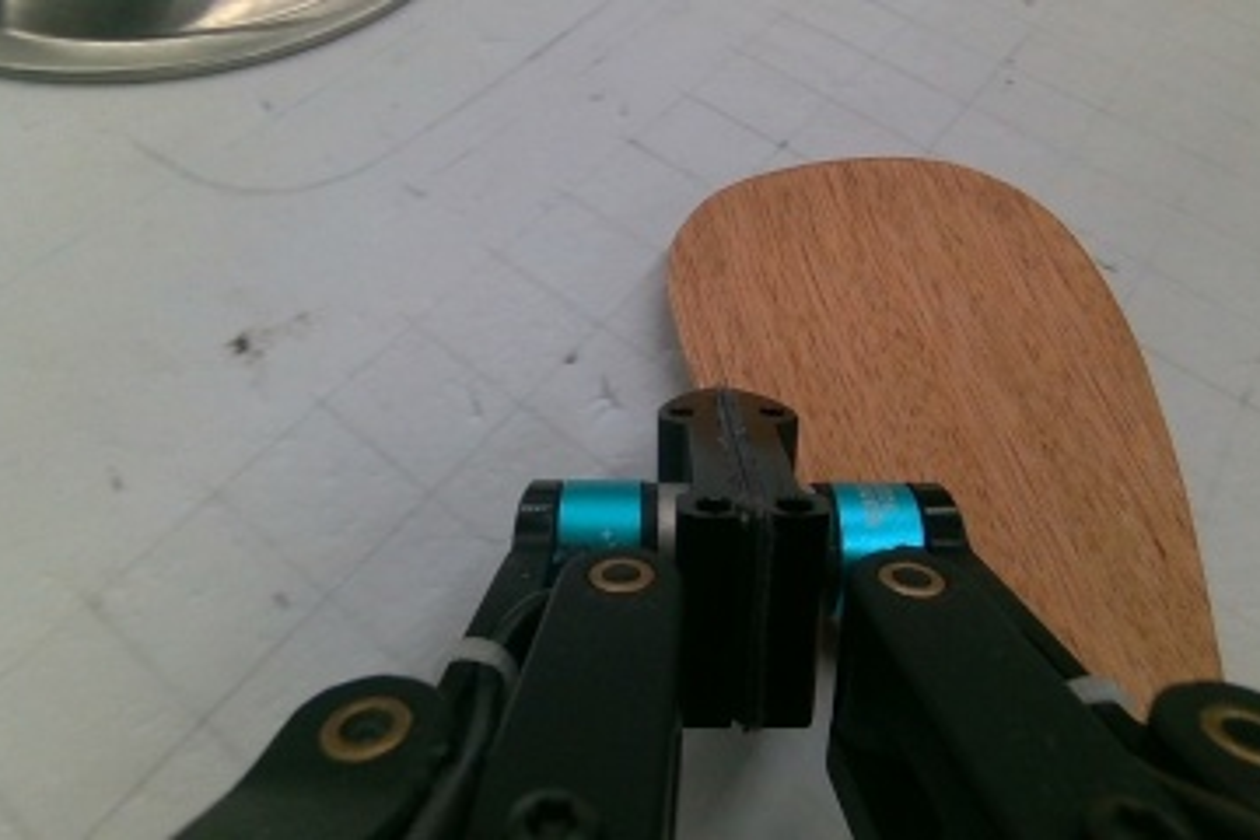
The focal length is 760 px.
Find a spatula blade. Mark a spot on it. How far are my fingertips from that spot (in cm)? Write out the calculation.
Where the fingertips would meet: pixel (712, 470), depth ~ 11.4 cm
Spatula blade: pixel (939, 351), depth ~ 11.4 cm
Ahead = object depth - fingertip depth = 11.4 - 11.4 = 0.0 cm
Right of the fingertips ~ 3.4 cm
Down from the fingertips ~ -1.8 cm
Distance = sqrt(ahead**2 + right**2 + down**2) = sqrt(0.0**2 + 3.4**2 + (-1.8)**2) = 3.8 cm
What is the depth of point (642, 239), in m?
0.139
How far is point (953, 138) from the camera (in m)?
0.159
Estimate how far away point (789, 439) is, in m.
0.088
